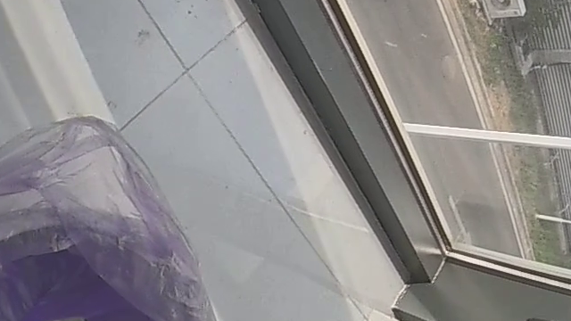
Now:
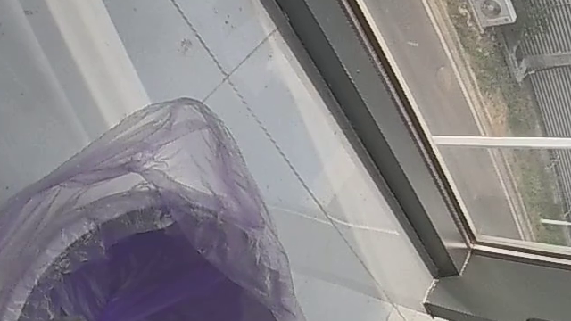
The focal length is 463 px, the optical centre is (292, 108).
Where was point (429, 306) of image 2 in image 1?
[398, 312]
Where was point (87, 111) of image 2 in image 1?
[34, 103]
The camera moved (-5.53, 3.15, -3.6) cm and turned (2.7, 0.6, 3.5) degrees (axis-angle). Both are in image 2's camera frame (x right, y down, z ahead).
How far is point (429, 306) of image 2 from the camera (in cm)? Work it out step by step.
Same point in image 1: (398, 312)
Lens distortion: too large to triangulate
Depth by eye ≈ 95.2 cm
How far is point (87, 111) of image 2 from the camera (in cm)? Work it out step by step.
Same point in image 1: (34, 103)
Lens distortion: too large to triangulate
Depth by eye ≈ 50.9 cm
